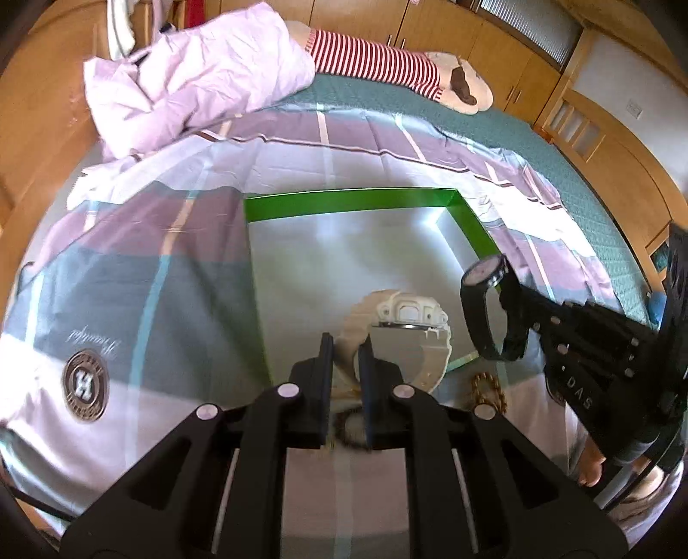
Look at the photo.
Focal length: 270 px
The photo places pixel (420, 360) at a depth of 11.4 cm.
Depth-wise, of pixel (526, 396) and pixel (456, 148), the nearer is pixel (526, 396).
From the viewpoint of this photo, pixel (292, 392) is 7.7 cm away.
Pixel (481, 181) and pixel (469, 232) differ in depth, and the closer of them is pixel (469, 232).
